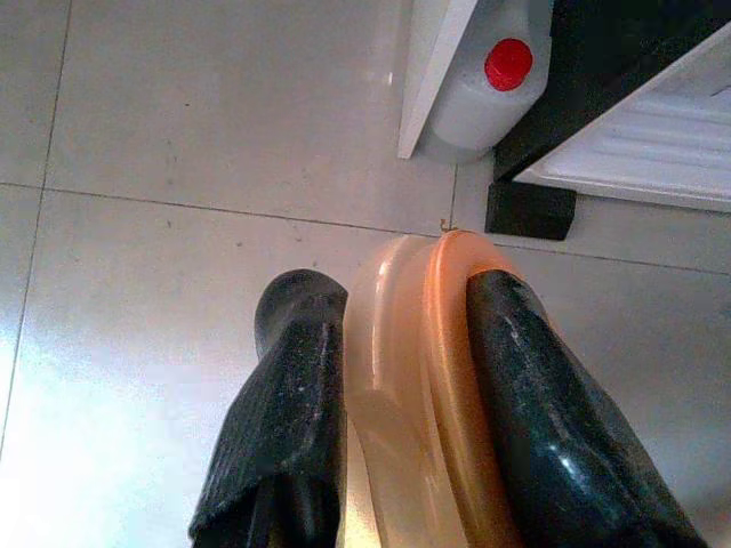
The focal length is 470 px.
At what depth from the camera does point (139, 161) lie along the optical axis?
64.3 cm

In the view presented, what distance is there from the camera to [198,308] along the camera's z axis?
640 millimetres

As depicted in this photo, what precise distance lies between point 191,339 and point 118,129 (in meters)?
0.31

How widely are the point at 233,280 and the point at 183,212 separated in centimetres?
11.7

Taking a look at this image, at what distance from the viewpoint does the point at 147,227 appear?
641mm

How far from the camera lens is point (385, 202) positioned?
25.71 inches

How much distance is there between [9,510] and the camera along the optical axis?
62.9 cm

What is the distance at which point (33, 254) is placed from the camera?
636mm

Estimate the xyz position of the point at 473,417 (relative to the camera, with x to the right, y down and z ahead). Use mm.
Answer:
(15, 21, 69)

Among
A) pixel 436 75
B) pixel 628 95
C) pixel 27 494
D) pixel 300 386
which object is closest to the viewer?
pixel 300 386

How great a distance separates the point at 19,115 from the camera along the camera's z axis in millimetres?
640

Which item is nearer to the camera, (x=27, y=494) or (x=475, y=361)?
(x=475, y=361)

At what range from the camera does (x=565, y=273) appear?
25.97 inches

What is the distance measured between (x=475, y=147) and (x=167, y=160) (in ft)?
1.38

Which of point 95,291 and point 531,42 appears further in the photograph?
point 95,291

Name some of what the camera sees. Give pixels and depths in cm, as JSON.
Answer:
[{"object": "orange plastic dish", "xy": [440, 377], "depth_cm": 7.2}, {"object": "red cap", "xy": [509, 63], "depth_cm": 45.6}]

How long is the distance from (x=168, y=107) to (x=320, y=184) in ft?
0.78

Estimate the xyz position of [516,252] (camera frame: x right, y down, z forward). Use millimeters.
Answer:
(199, -33, 656)
